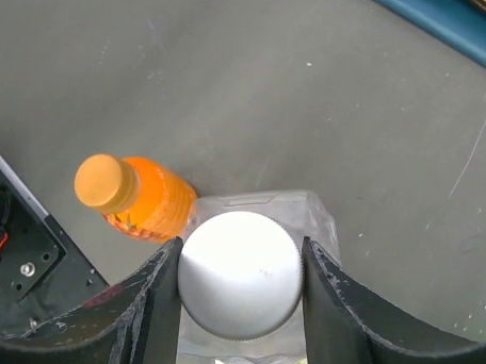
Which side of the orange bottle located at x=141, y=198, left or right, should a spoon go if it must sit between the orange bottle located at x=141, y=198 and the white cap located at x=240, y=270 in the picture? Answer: Right
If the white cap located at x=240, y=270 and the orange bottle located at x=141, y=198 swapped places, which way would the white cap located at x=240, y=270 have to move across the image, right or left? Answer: Left
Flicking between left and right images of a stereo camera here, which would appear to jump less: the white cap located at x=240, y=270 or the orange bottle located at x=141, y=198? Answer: The orange bottle
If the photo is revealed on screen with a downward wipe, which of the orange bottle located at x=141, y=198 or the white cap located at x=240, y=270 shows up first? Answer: The orange bottle
